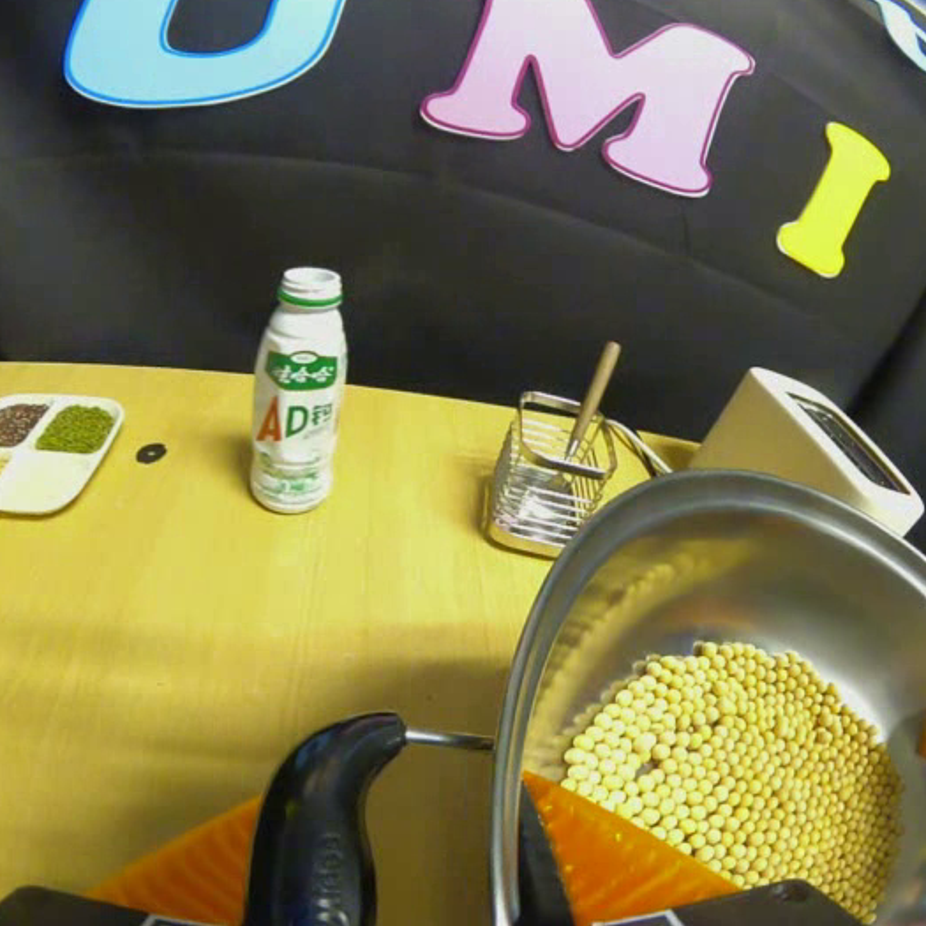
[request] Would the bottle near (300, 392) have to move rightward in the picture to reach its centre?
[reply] Yes
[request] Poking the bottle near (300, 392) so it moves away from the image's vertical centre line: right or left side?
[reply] Right
